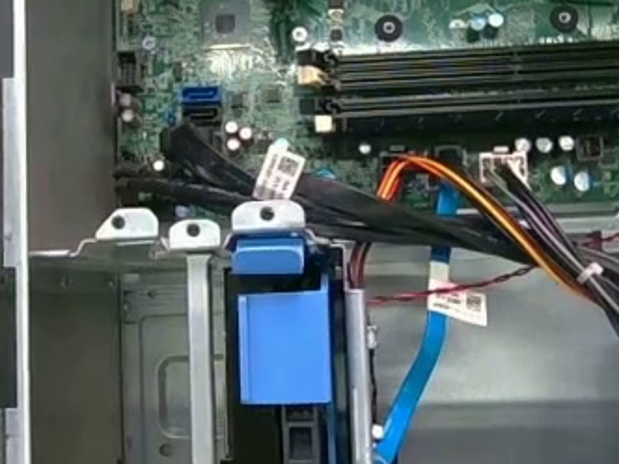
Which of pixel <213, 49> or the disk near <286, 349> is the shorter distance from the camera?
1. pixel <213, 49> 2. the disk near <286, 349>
2.
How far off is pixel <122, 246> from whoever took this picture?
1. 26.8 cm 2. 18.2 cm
2.
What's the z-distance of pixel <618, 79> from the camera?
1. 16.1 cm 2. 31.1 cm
2.
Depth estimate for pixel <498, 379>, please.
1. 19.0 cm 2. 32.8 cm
2.
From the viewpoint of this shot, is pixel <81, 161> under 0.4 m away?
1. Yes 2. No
1.
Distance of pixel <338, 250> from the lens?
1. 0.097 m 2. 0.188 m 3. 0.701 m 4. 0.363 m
2.
